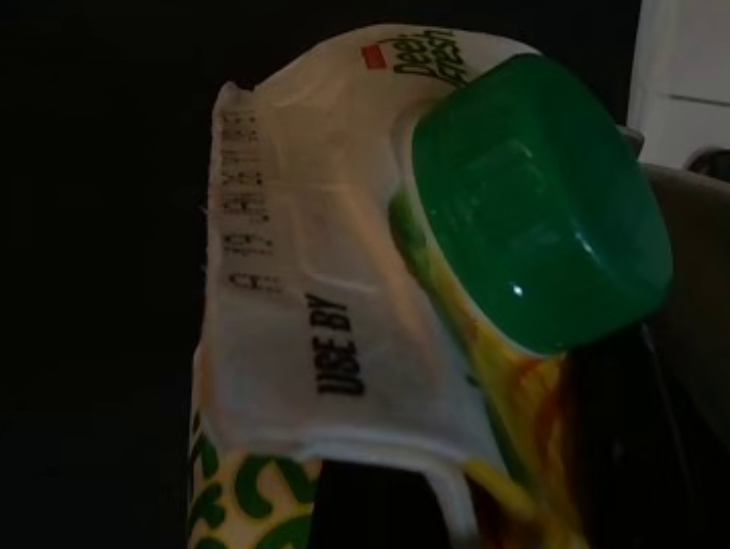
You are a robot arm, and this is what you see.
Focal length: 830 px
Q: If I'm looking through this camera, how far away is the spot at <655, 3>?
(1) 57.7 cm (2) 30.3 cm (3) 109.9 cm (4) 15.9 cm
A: (1)
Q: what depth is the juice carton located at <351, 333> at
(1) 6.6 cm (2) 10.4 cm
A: (1)
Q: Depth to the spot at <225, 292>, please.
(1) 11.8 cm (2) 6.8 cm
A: (2)
